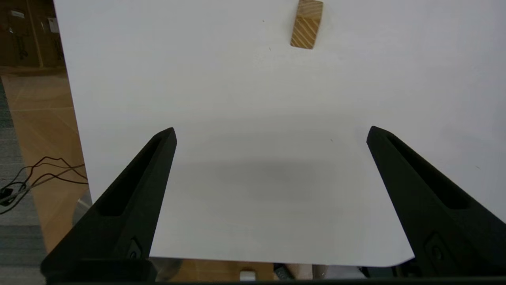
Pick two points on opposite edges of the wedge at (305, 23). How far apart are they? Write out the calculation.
Physical size ≈ 2.5 cm
Endpoints: (294, 21), (319, 26)
Size in pixels = √((319 - 294)² + (26 - 21)²) = 25 px
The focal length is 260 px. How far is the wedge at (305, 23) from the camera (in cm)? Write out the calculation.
Depth = focal length · physical size / size in pixels = 260 · 2.5 / 25 = 26.0 cm
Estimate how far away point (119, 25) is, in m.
0.293
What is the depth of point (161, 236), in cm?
35.0
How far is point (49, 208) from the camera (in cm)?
126.3
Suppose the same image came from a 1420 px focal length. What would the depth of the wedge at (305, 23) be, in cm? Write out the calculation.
Depth = focal length · physical size / size in pixels = 1420 · 2.5 / 25 = 142.0 cm
